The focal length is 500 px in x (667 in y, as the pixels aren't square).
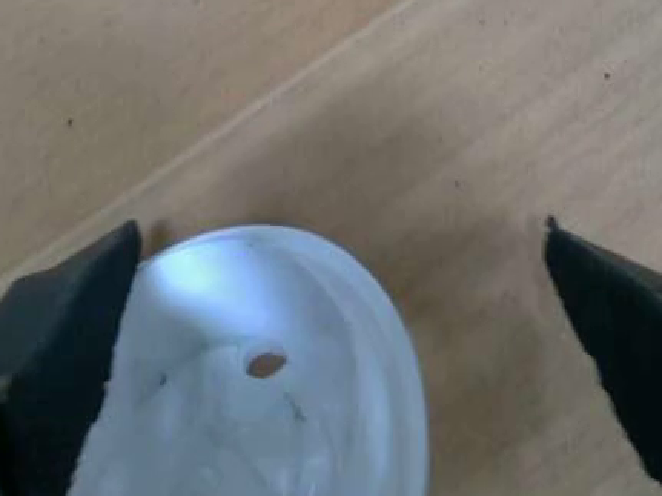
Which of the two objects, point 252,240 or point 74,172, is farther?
point 74,172

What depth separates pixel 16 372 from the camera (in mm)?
71

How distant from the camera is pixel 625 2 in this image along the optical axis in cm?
15.5

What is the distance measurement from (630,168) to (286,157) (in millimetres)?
97

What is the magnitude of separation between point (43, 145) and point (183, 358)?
0.078 metres

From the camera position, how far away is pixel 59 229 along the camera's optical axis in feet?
0.485

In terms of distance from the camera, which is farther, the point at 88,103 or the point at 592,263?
the point at 88,103

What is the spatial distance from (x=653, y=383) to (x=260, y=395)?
0.278 feet

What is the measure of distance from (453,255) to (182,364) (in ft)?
0.255

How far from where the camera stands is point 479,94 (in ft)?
0.494

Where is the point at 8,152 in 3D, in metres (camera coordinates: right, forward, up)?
(-0.109, 0.156, 0.024)

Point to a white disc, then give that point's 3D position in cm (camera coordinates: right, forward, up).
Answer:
[263,432], at (-1.8, 12.6, -3.5)

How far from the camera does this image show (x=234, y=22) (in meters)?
0.163

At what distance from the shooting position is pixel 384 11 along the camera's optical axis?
0.160 meters

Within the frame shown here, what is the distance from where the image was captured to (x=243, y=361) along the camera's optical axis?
129mm

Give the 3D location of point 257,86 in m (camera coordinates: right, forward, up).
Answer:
(-0.024, 0.157, 0.039)

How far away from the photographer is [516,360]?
132mm

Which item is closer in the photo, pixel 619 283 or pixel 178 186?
pixel 619 283
